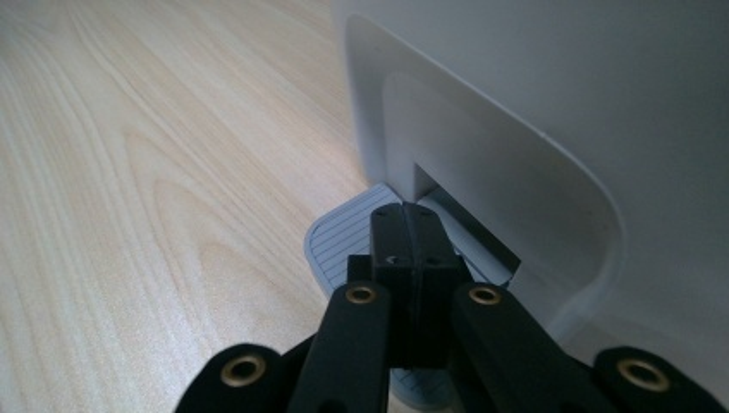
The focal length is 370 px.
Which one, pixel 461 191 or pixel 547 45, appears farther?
pixel 461 191

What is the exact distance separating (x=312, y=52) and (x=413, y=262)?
165 mm

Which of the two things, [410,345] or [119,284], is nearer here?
[410,345]

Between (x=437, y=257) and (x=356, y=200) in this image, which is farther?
(x=356, y=200)

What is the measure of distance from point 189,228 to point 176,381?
0.055 metres

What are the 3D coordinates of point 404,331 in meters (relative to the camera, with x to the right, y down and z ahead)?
(0.008, 0.025, 0.075)

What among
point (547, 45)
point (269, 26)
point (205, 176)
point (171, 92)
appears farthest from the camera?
point (269, 26)

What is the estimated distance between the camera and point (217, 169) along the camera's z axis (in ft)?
0.515

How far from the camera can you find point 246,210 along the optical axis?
5.61 inches

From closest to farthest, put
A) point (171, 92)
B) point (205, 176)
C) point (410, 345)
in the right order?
point (410, 345)
point (205, 176)
point (171, 92)

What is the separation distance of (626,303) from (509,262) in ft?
0.117

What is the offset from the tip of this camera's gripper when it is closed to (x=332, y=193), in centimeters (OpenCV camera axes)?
(-2.1, -1.4, 3.2)

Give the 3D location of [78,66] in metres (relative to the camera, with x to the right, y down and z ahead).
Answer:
(-0.165, -0.082, 0.214)

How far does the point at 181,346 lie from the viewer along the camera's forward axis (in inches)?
4.46

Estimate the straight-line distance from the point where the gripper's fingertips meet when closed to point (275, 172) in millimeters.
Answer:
65

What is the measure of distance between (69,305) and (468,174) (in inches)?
5.29

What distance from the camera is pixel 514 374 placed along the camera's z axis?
0.048m

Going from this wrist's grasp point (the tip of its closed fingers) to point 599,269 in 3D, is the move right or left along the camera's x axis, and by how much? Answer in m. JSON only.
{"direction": "right", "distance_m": 0.031}

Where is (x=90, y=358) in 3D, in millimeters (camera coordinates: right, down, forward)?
(-83, 46, 113)

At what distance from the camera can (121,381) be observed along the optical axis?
0.355 feet

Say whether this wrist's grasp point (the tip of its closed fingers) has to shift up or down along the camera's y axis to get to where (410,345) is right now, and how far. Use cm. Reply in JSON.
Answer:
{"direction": "down", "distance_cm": 1.9}

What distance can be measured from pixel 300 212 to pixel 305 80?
0.084 m

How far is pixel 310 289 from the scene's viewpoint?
12.1cm

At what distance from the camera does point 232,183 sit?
0.151 meters

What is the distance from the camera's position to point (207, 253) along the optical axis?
0.434 ft

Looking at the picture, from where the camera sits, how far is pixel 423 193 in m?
0.112

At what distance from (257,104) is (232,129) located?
0.064ft
